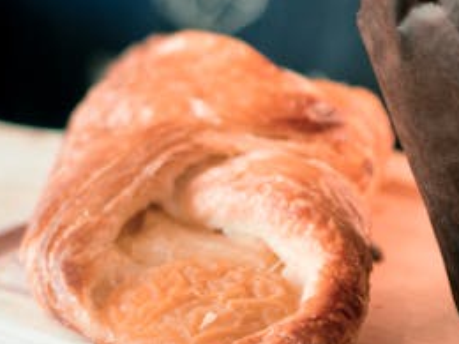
The danish pastry at [212, 214] is how far from the camera? Tell me briefly. Maybe 56.0cm.
What depth does the camera see point [286, 254] at? Tell me briefly. Around 54.4cm.
Point [248, 216] — depth? Tell me briefly. 55.1cm or so.
